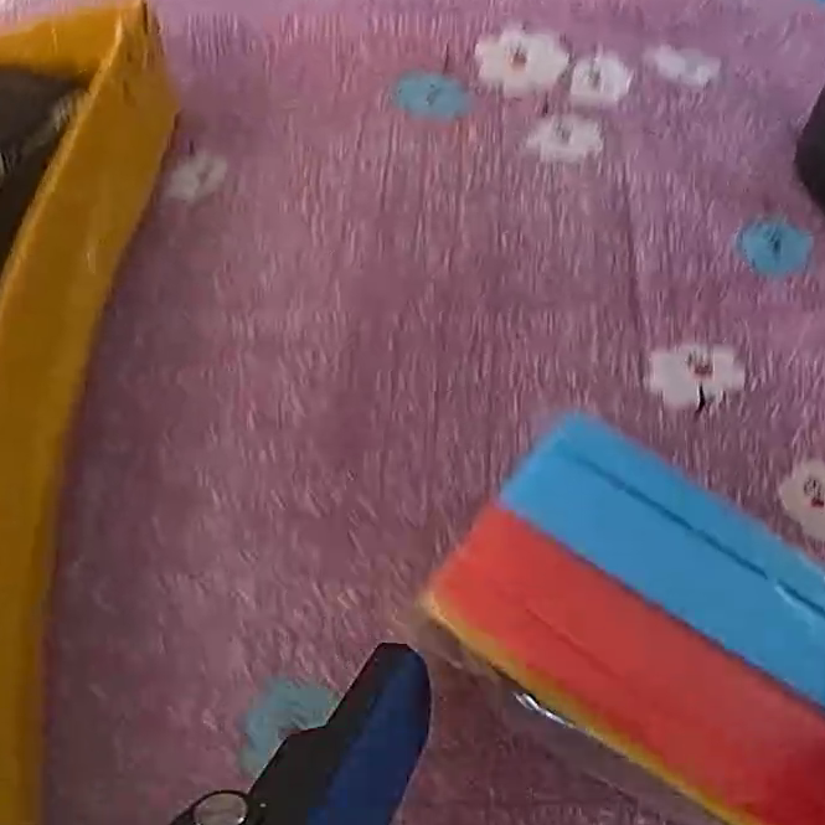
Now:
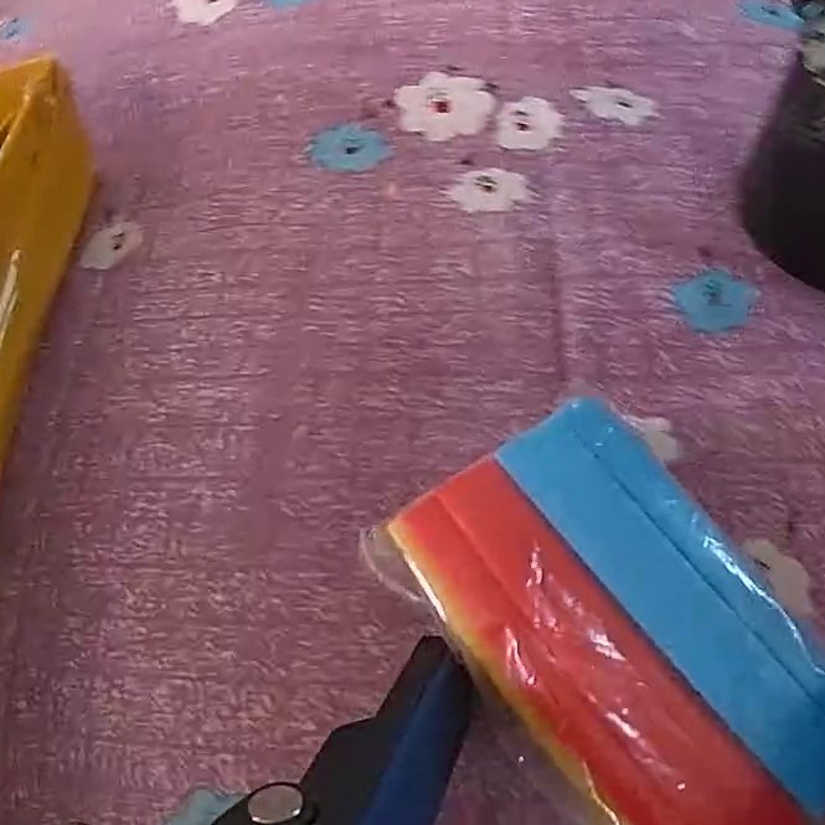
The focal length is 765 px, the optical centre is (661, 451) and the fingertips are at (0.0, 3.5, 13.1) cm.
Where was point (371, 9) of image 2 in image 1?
out of view
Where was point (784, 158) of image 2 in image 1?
out of view
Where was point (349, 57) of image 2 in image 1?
[426, 13]
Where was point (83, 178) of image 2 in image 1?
[168, 114]
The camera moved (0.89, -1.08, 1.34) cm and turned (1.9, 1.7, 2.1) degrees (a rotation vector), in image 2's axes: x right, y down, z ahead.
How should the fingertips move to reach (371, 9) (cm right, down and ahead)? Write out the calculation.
Same point in image 1: out of view, so can't triangulate
Depth by eye ≈ 22.2 cm
Right of the camera ≈ -10.2 cm
Down from the camera ≈ -15.6 cm
From the fingertips = (right, down, depth) - fingertips = (-10.2, -15.6, 22.2) - (0.0, 3.5, 13.1) = (-10.2, -19.1, 9.1) cm
Between the fingers? no
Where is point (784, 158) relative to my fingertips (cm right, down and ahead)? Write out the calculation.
Same point in image 1: out of view, so can't triangulate
Depth by eye ≈ 17.3 cm
Right of the camera ≈ 3.0 cm
Down from the camera ≈ -7.1 cm
From the fingertips = (right, down, depth) - fingertips = (3.0, -7.1, 17.3) - (0.0, 3.5, 13.1) = (3.0, -10.6, 4.2) cm
Between the fingers? no
